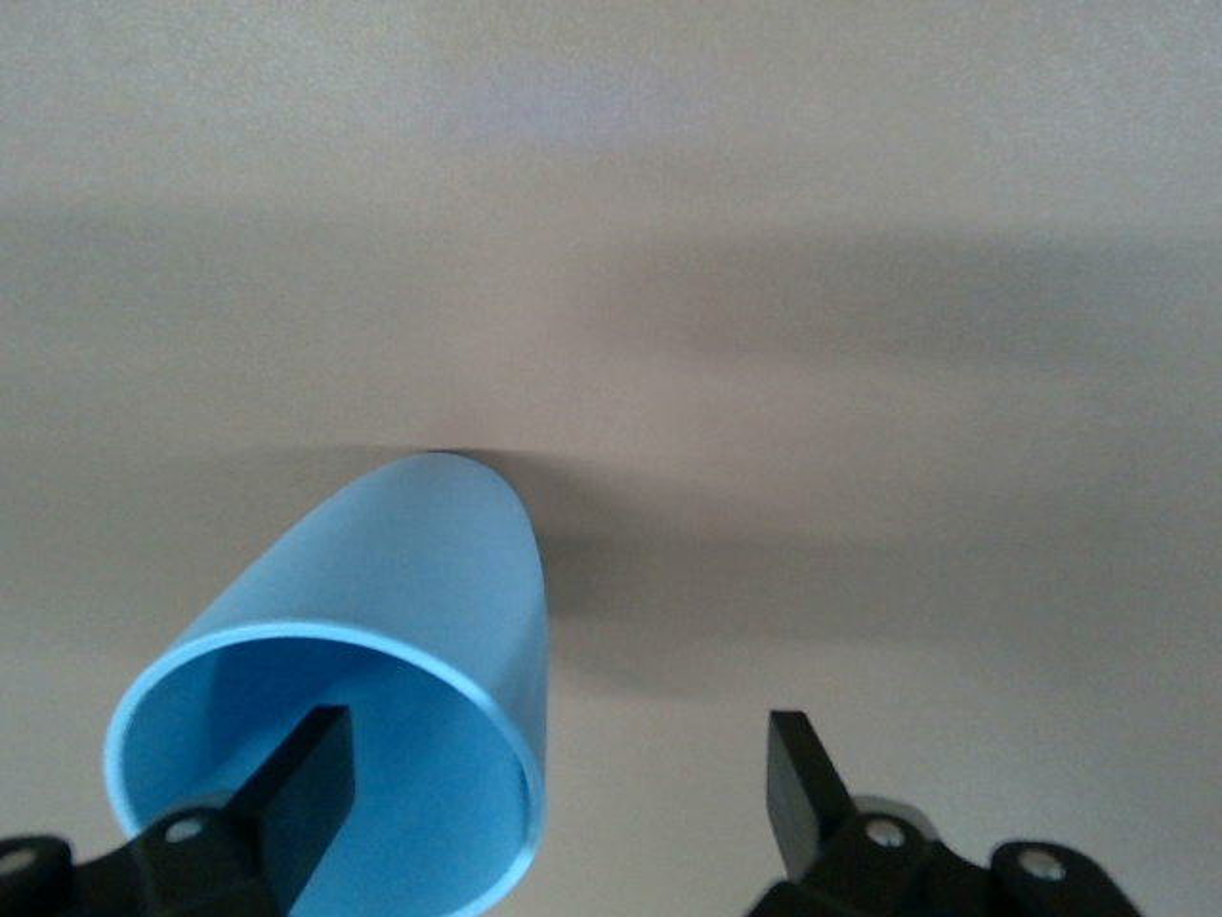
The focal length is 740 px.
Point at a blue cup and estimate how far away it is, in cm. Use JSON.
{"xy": [392, 606], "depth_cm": 12.8}
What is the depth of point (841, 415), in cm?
21.2
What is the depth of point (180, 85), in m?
0.18
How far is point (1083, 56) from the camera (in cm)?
17.4
